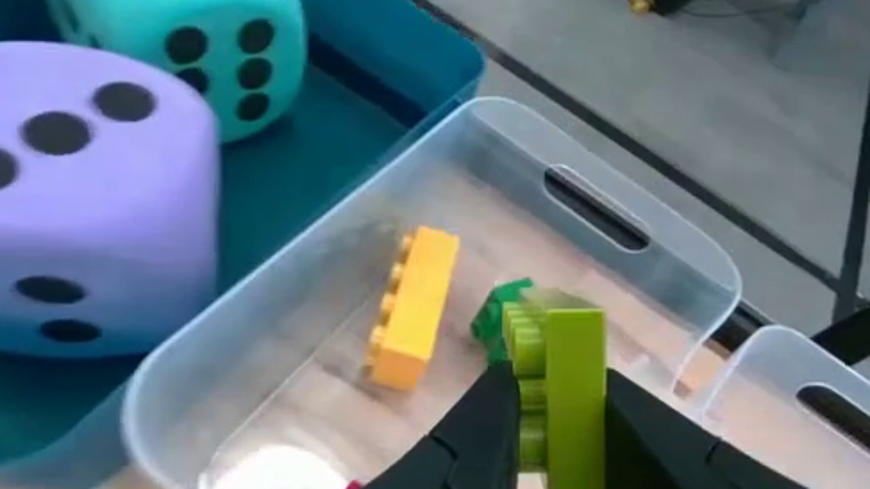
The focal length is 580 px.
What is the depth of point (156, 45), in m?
0.220
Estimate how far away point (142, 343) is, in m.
0.204
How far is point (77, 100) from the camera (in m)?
0.176
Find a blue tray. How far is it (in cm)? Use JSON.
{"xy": [384, 65], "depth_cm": 32.0}
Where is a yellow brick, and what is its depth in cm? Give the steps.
Location: (408, 306)
Opposite edges: (390, 389), (431, 228)
Apparent size = sqrt((431 - 390)^2 + (389 - 228)^2) = 166 px
Actual size: about 7.2 cm
Depth = focal length * actual size / apparent size = 580 * 7.2 / 166 = 25.2 cm
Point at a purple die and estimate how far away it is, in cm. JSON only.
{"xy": [54, 191], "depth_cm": 15.9}
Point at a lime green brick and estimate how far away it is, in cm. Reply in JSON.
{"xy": [560, 400], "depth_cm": 9.1}
